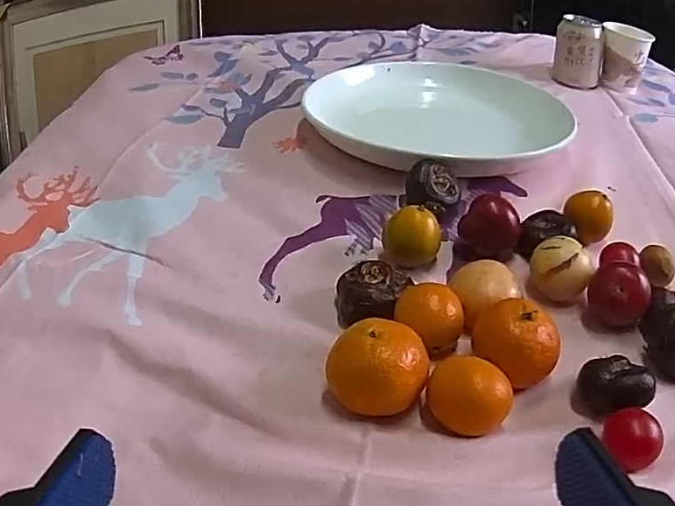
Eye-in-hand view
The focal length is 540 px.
quick check: the tan round fruit seen at (562,267) or the paper cup seen at (626,45) closer to cam?
=> The tan round fruit
What does the orange seen at (377,362) measure across in millimeters? A rough figure will do. Say it as you would aloud.
=> Forty-five millimetres
What is the distance between the camera and the orange seen at (377,362) in millimeters? A rough figure will do. Say it as you would aloud.
=> Two hundred thirty-five millimetres
I'd like the distance from the camera to the white plate seen at (480,121). In millimeters, please. A rough figure will do. Say it as you would aloud.
=> Five hundred fifteen millimetres
